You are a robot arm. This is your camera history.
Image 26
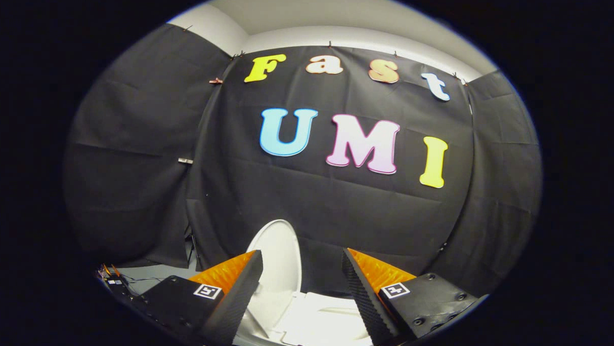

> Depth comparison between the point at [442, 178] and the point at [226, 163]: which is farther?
The point at [226, 163]
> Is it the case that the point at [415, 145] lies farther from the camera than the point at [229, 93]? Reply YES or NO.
NO
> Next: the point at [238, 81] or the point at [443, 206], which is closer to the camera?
The point at [443, 206]
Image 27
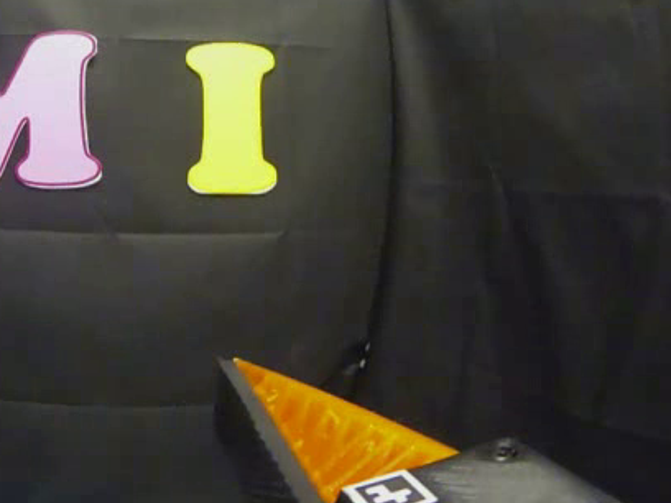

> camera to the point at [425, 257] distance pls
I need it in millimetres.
1067 millimeters
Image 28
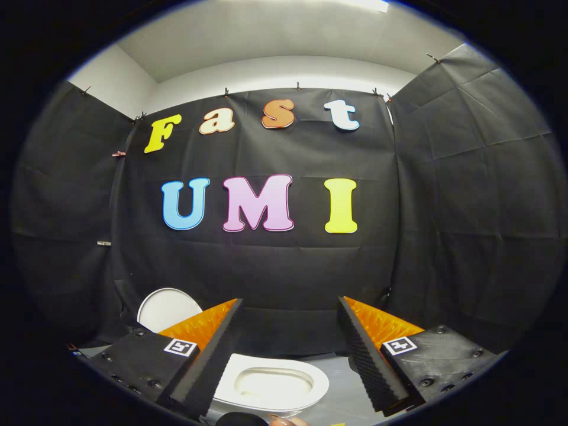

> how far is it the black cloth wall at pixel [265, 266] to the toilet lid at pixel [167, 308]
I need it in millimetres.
560 millimeters
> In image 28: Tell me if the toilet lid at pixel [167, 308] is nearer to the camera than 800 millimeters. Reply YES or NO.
YES
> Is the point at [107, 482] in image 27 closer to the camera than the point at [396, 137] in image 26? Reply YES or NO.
NO
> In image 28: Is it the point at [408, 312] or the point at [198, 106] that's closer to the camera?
The point at [408, 312]
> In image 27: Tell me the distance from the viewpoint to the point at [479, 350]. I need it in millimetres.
975 millimeters
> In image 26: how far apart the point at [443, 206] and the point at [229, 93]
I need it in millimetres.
1724 millimeters
